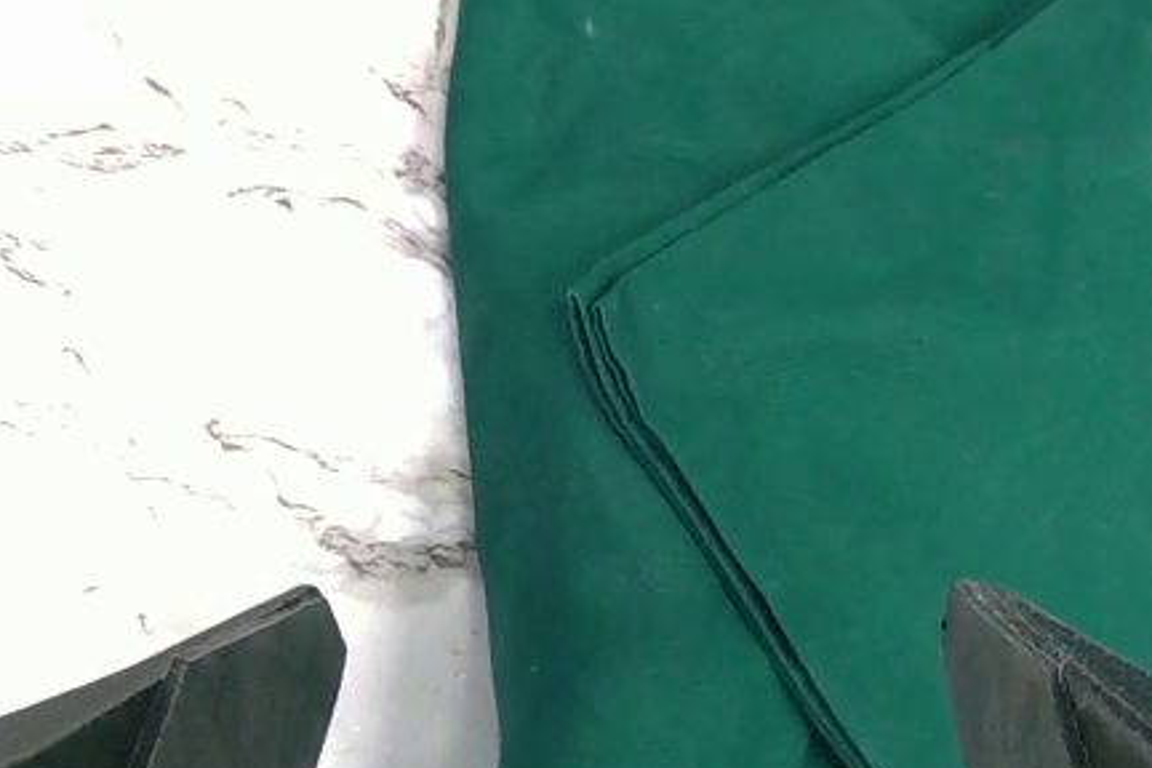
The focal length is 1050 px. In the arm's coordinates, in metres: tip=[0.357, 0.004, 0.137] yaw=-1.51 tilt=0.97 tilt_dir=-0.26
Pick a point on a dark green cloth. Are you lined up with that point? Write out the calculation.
Dark green cloth: at (878, 265)
Spot straight below the gripper: (450, 562)
Offset right in the picture ≈ 0.092 m
Offset up in the picture ≈ 0.073 m
Picture right, in the arm's axes = (cos(yaw), sin(yaw)) = (cos(-1.51), sin(-1.51)) = (0.061, -0.998)
Picture up, in the arm's axes = (-sin(yaw), cos(yaw)) = (0.998, 0.061)
Move = offset right × picture right + offset up × picture up = 0.092 × (0.061, -0.998) + 0.073 × (0.998, 0.061) = (0.078, -0.087) m
Goal = tip + move = (0.357, 0.004) + (0.078, -0.087) = (0.435, -0.083) m
Distance to move = √(0.078² + (-0.087)²) = 0.117 m
Lined up (within 0.02 m)? 0.117 ≥ 0.02, so no
